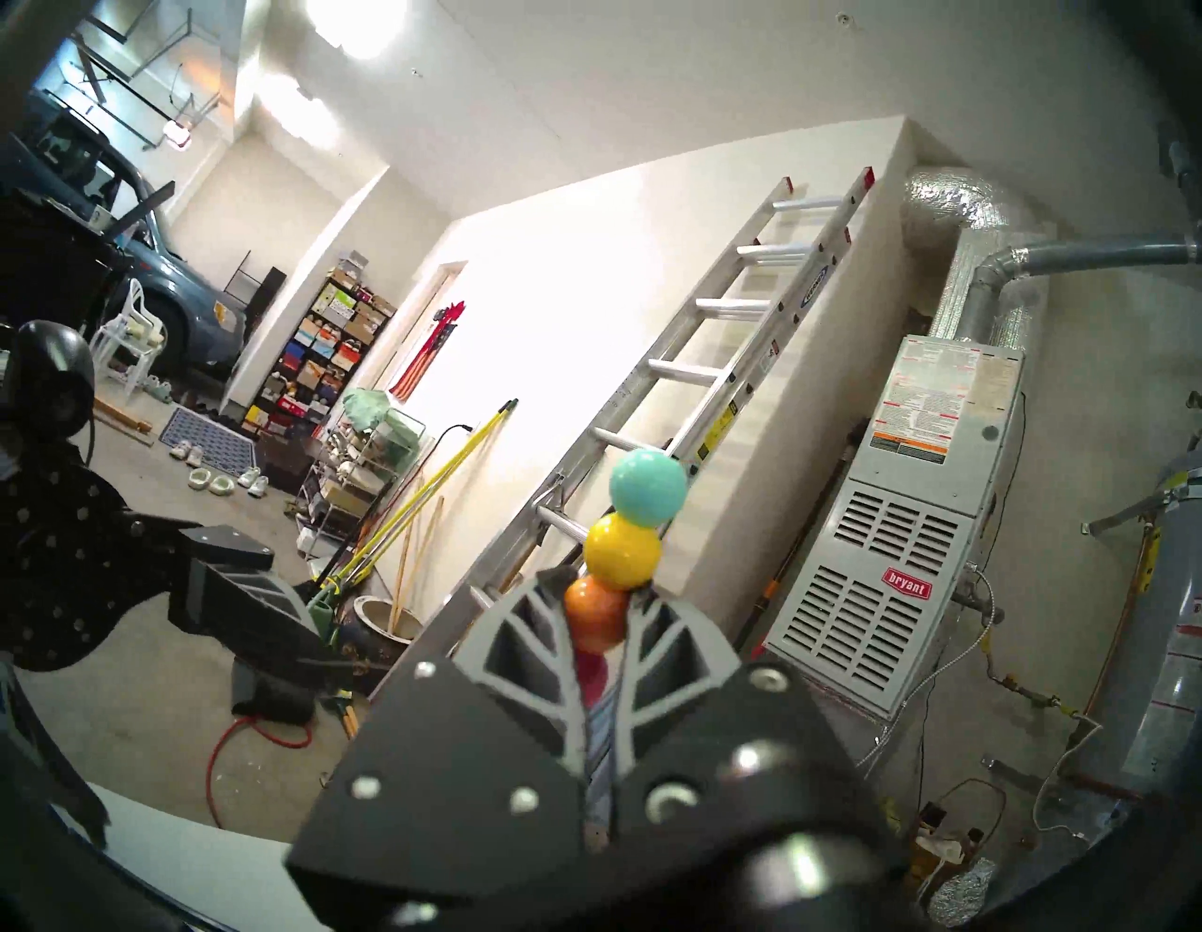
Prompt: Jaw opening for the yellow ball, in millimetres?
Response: 17 millimeters.

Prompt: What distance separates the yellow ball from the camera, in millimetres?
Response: 96 millimeters.

